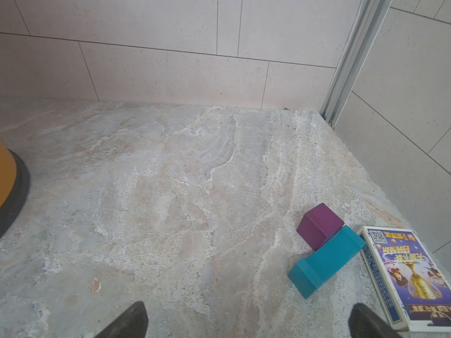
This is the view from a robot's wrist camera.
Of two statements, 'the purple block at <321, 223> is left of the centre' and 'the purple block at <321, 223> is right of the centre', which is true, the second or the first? the second
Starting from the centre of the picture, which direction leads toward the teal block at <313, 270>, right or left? right
